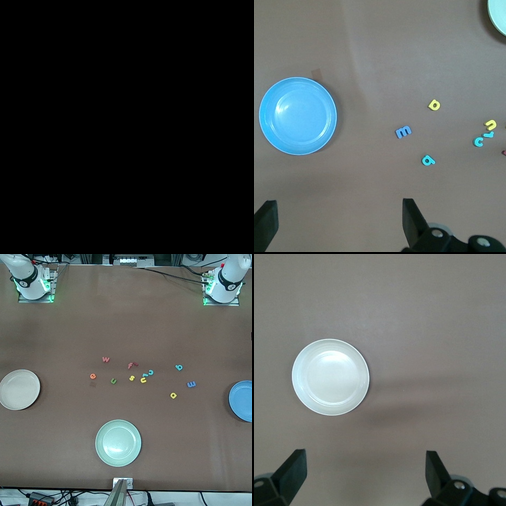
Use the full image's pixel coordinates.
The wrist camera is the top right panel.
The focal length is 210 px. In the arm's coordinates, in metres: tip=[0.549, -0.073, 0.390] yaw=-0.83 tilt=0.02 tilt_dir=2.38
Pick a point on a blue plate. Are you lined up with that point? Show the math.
Blue plate: pixel (297, 115)
Going straight down, the gripper lands at: (353, 133)
Offset right in the picture ≈ -0.145 m
Offset up in the picture ≈ 0.052 m
Picture right, in the arm's axes = (cos(yaw), sin(yaw)) = (cos(-0.83), sin(-0.83)) = (0.675, -0.738)
Picture up, in the arm's axes = (-sin(yaw), cos(yaw)) = (0.738, 0.675)
Move = offset right × picture right + offset up × picture up = -0.145 × (0.675, -0.738) + 0.052 × (0.738, 0.675) = (-0.059, 0.142) m
Goal = tip + move = (0.549, -0.073) + (-0.059, 0.142) = (0.490, 0.069) m
Length of the move = √((-0.059)² + 0.142²) = 0.154 m
Lined up (within 0.02 m)? 0.154 ≥ 0.02, so no
